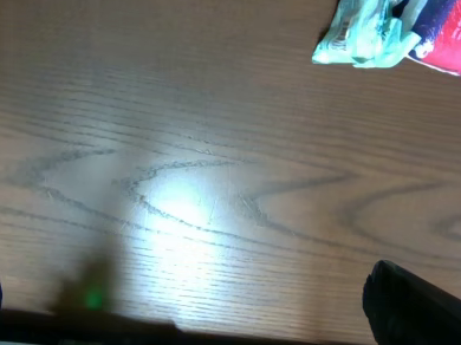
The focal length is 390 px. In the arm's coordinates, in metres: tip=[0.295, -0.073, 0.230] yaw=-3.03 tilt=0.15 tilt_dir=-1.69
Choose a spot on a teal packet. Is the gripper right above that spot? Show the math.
Teal packet: pixel (368, 40)
Spot straight below the gripper: (170, 98)
Offset right in the picture ≈ 0.134 m
Offset up in the picture ≈ 0.051 m
Picture right, in the arm's axes = (cos(yaw), sin(yaw)) = (cos(-3.03), sin(-3.03)) = (-0.994, -0.111)
Picture up, in the arm's axes = (-sin(yaw), cos(yaw)) = (0.111, -0.994)
Move = offset right · picture right + offset up · picture up = 0.134 · (-0.994, -0.111) + 0.051 · (0.111, -0.994) = (-0.128, -0.066) m
Target = tip + move = (0.295, -0.073) + (-0.128, -0.066) = (0.167, -0.139) m
Distance to move = √((-0.128)² + (-0.066)²) = 0.144 m
Lined up (within 0.02 m)? 0.144 ≥ 0.02, so no
